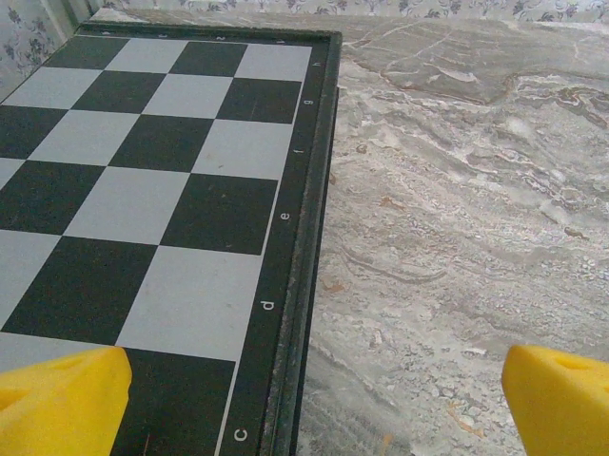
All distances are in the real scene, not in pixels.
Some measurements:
Query: How far off is point column 134, row 381 from point column 414, row 284?
Result: 4.9 inches
Query: Point column 350, row 166 or point column 321, row 133: which one is nearer the camera?
Result: point column 321, row 133
Query: How far off is point column 134, row 381 from whoever took this picture?
Result: 4.4 inches
Query: So how far away from us is point column 414, row 284 in this picture?
Result: 7.0 inches
